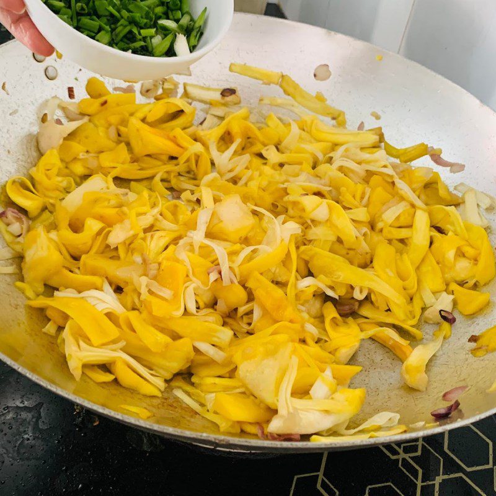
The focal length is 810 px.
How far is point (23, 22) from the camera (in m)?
0.575
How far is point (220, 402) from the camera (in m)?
0.523
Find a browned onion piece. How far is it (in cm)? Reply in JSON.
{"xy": [275, 436], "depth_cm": 50.2}
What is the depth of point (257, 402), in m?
0.533
